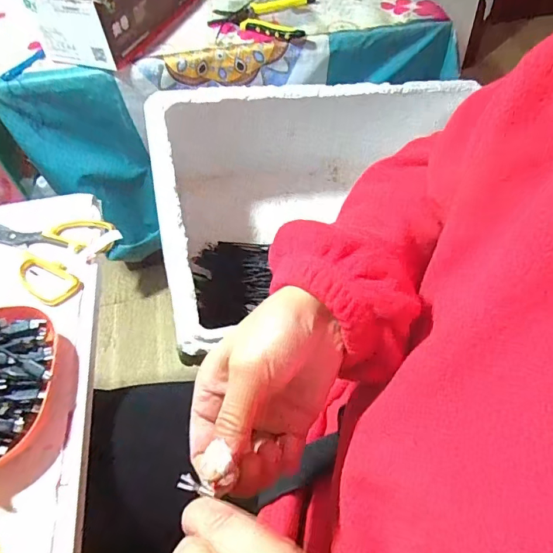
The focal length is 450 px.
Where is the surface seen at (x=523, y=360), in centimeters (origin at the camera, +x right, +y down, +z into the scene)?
(11.7, 3.9, 21.3)

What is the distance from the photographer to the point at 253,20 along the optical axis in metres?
0.67

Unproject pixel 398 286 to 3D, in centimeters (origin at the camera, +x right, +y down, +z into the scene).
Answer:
(7.3, 0.6, 27.1)

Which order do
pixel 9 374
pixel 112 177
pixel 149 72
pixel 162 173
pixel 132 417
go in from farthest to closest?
pixel 112 177
pixel 149 72
pixel 162 173
pixel 132 417
pixel 9 374

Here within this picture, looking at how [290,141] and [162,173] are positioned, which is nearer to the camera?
[162,173]

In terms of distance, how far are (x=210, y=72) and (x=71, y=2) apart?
19.4 cm

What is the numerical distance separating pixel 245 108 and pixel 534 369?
1.732ft

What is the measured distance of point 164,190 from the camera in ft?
1.86

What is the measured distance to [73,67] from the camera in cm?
64.0

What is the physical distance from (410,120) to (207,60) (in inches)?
13.15

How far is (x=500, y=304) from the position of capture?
0.23 metres

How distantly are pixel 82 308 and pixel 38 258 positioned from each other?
3.14 inches

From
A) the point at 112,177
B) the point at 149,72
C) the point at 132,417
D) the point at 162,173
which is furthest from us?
the point at 112,177

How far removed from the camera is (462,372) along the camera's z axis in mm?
237

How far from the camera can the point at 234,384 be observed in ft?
0.82

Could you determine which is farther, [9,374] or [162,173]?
[162,173]

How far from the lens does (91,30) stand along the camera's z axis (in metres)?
0.59

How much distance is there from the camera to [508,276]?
22.9cm

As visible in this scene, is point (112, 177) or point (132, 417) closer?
point (132, 417)

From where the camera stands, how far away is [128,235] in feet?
2.90

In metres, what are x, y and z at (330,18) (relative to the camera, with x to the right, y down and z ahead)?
(0.084, -0.398, 0.679)

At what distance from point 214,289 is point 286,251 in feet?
1.35

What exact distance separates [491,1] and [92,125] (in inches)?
57.60
